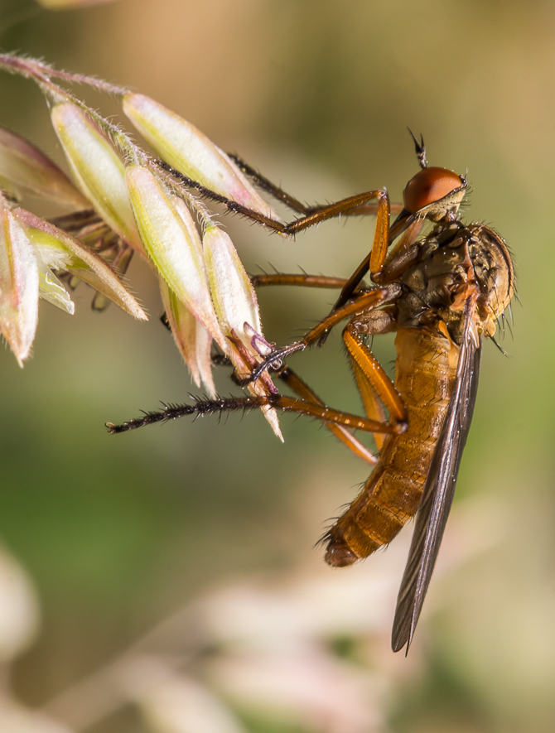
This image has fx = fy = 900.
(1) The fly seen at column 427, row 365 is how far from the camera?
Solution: 0.022 m
